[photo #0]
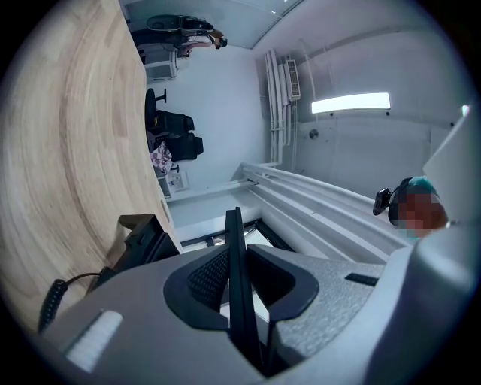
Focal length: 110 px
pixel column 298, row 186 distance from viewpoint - 1.5m
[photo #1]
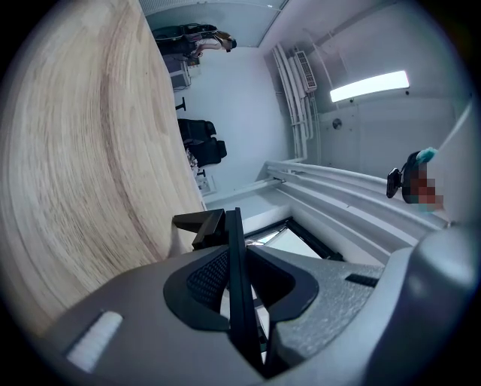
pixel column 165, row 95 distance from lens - 0.3m
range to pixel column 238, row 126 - 2.2m
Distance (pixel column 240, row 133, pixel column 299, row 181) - 1.5m
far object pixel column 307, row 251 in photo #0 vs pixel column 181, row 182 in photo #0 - pixel column 181, row 182 in photo #0
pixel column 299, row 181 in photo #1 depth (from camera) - 1.6m
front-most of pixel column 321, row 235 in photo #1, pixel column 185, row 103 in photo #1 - pixel column 321, row 235 in photo #1
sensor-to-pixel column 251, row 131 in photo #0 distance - 2.5m
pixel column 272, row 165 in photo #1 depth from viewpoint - 2.4m
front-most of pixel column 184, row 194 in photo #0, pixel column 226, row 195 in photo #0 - pixel column 184, row 194 in photo #0
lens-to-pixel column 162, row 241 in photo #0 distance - 0.2m
